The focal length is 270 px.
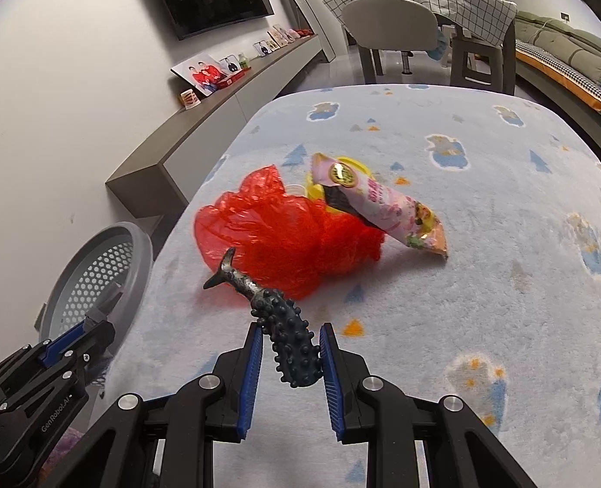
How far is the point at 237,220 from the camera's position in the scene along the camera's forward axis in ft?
0.705

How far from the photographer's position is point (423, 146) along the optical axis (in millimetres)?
307

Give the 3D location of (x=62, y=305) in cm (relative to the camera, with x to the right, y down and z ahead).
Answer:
(-41.6, 9.3, 31.8)

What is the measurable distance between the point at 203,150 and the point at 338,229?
31.87 inches

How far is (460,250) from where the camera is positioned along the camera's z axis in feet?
0.660

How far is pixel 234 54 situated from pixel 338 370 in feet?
6.293

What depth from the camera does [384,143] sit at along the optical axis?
0.328m

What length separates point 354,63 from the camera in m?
2.410

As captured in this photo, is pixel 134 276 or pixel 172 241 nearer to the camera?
pixel 134 276

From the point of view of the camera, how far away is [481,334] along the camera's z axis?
5.98 inches

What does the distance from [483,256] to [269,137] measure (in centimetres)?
35.8

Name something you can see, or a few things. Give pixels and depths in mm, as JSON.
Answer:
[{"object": "knobbly fish toy", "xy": [284, 331], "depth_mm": 108}, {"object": "rug", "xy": [484, 245], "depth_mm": 197}]

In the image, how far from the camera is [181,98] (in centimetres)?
106.0

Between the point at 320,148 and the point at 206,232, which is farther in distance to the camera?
the point at 320,148

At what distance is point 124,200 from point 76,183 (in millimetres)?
211

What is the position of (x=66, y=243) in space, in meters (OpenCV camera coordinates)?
(-0.756, -0.027, 0.615)

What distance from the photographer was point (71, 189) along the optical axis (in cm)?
62.8

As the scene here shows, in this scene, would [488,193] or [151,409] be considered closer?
[151,409]
